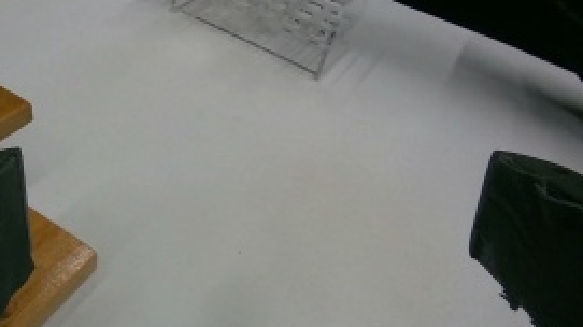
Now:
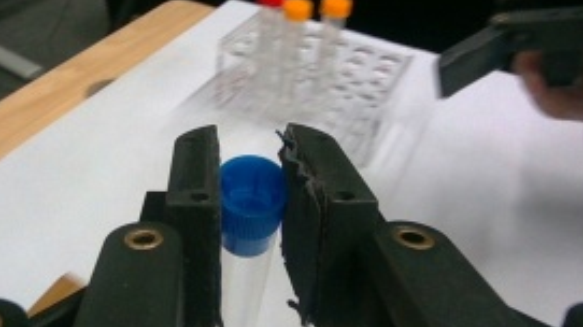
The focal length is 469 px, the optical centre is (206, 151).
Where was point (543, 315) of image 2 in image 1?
hidden
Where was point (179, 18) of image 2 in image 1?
out of view
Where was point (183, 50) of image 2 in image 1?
out of view
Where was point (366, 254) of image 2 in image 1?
on the gripper
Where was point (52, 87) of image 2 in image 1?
out of view
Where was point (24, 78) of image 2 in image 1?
out of view
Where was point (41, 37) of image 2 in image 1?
out of view
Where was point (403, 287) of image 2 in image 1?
on the gripper
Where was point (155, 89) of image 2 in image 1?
out of view
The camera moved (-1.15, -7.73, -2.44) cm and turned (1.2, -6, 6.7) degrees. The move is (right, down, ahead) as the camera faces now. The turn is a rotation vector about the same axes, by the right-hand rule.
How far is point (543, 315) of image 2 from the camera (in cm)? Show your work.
Match in image 1: hidden, so can't triangulate
Estimated depth ≈ 30.1 cm
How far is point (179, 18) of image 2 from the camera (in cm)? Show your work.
Match in image 1: out of view, so can't triangulate
Estimated depth ≈ 65.7 cm
